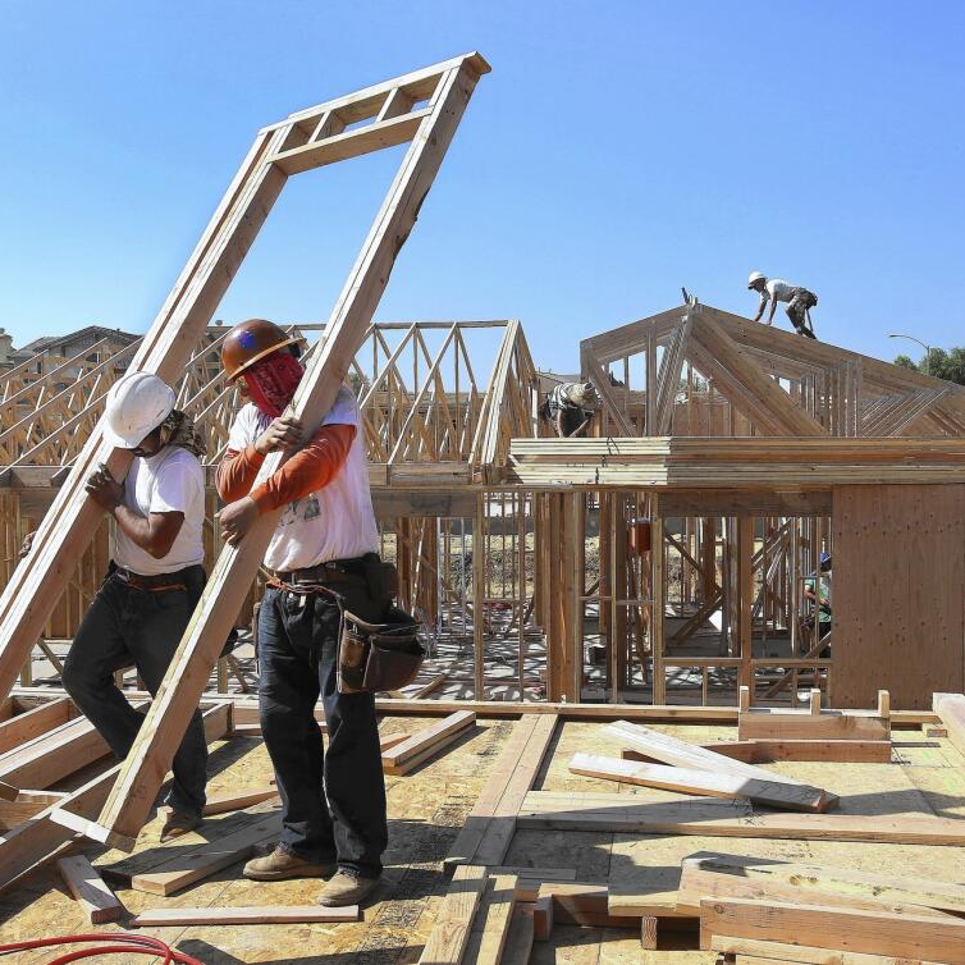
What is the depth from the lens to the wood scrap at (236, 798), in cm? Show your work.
Edges: (202, 812), (277, 789)
True size across the view ~ 33.3 cm
Size in pixels = sqrt((277 - 202)**2 + (812 - 789)**2) = 78 px
Focal length ~ 1000 px
Distance from the camera = focal length * true size / size in pixels = 1000 * 33.3 / 78 = 426.9 cm
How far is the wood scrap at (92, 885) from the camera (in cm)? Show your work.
Edges: (65, 856), (114, 922)
True size across the view ~ 27.2 cm
Size in pixels = sqrt((114 - 65)**2 + (922 - 856)**2) = 82 px
Distance from the camera = focal length * true size / size in pixels = 1000 * 27.2 / 82 = 331.7 cm
